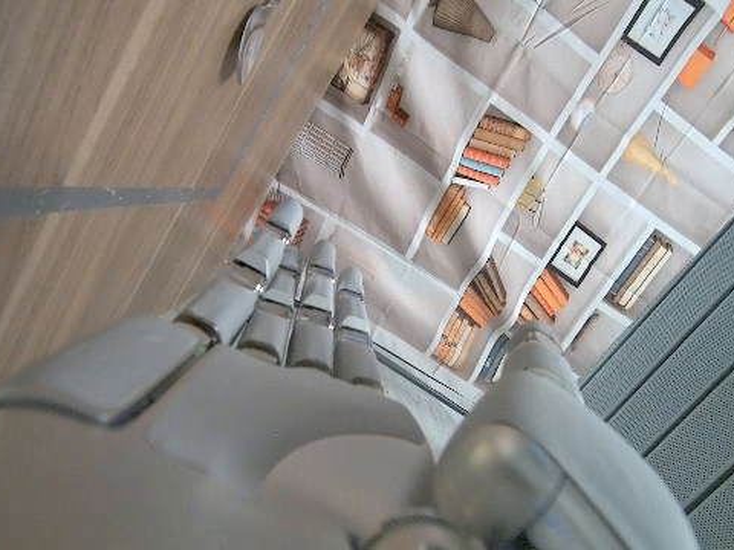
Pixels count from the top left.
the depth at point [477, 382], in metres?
0.89 m
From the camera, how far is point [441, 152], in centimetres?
72 cm
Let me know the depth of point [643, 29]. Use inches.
27 in
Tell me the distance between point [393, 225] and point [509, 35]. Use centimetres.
40 cm
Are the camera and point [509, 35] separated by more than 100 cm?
nope
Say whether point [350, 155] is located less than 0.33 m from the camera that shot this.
nope
